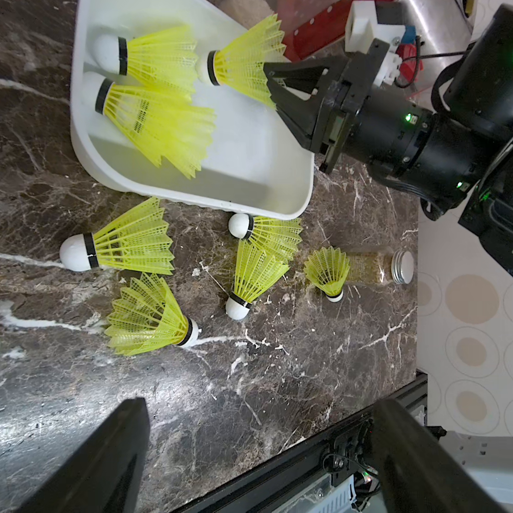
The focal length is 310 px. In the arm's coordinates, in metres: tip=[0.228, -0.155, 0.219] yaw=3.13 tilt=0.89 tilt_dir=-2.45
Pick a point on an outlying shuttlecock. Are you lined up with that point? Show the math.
Outlying shuttlecock: at (325, 268)
Where the gripper would land if lowered vertically: (81, 317)
Error right in the image ≈ 0.302 m
Error up in the image ≈ 0.030 m
Image right, in the arm's axes = (cos(yaw), sin(yaw)) = (cos(3.13), sin(3.13)) = (-1.000, 0.012)
Image up, in the arm's axes = (-sin(yaw), cos(yaw)) = (-0.012, -1.000)
Move = error right × image right + error up × image up = 0.302 × (-1.000, 0.012) + 0.030 × (-0.012, -1.000) = (-0.302, -0.026) m
Goal = tip + move = (0.228, -0.155) + (-0.302, -0.026) = (-0.074, -0.181) m
Distance to move = √((-0.302)² + (-0.026)²) = 0.303 m
Lined up (within 0.02 m)? 0.303 ≥ 0.02, so no
